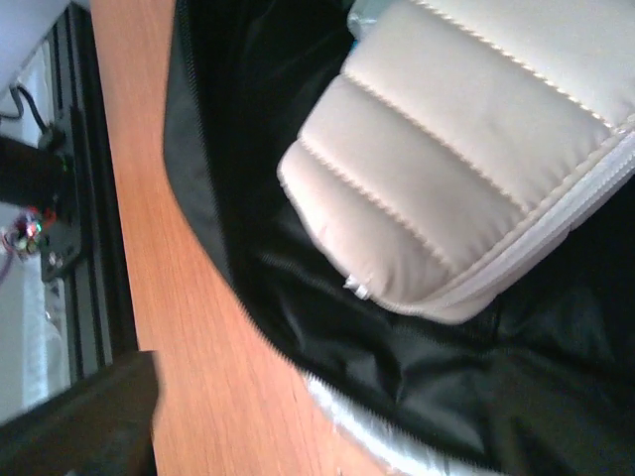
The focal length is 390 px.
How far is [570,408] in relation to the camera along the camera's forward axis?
6.9cm

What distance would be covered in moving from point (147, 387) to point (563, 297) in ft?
0.430

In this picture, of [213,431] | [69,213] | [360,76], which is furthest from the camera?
[69,213]

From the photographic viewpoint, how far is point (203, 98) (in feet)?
0.541

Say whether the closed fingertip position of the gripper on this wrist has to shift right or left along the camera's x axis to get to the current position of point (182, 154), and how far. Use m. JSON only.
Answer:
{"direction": "left", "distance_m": 0.061}

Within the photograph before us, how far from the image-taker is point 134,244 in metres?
0.309

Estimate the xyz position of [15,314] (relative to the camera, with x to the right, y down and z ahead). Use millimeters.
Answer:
(-308, 79, 391)

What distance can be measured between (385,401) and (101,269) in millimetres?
273

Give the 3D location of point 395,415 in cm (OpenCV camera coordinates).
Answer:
(3.1, 7.1, 15.4)

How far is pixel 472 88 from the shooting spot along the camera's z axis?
10.8 cm

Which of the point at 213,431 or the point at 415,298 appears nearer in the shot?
the point at 415,298

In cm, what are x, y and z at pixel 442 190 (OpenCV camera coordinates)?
(3.3, -1.3, 10.5)

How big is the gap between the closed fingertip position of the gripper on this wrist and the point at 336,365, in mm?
68

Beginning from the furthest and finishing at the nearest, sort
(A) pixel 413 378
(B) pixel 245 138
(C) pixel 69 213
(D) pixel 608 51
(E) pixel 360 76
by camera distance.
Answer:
1. (C) pixel 69 213
2. (B) pixel 245 138
3. (A) pixel 413 378
4. (E) pixel 360 76
5. (D) pixel 608 51

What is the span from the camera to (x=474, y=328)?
0.141m

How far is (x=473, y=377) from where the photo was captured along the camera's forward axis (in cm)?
13.8

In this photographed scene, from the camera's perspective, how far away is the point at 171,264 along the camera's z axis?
279 millimetres

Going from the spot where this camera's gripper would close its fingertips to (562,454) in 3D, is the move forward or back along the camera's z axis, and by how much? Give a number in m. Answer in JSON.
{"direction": "back", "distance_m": 0.024}

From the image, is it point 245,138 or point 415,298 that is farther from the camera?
point 245,138

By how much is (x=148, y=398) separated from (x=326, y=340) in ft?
0.255

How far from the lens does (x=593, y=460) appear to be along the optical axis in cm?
6.4

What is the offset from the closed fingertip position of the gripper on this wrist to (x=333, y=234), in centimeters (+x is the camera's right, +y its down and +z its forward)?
(0.4, -3.5, 2.0)

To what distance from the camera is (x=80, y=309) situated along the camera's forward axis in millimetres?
330

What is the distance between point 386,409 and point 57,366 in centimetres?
30.8

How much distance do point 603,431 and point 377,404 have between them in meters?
0.105

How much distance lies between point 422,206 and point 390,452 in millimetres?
106

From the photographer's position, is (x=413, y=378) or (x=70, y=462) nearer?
(x=70, y=462)
